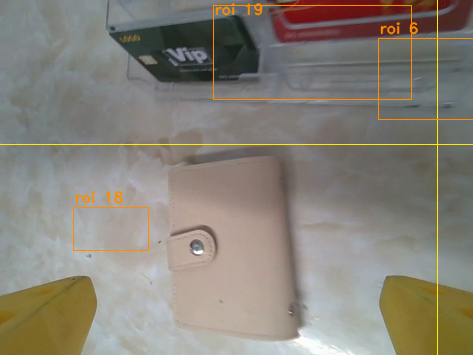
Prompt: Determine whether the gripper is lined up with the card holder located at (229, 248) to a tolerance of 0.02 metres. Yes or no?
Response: no

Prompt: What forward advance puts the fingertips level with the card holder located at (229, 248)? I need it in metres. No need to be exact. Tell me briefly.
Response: 0.07 metres forward.

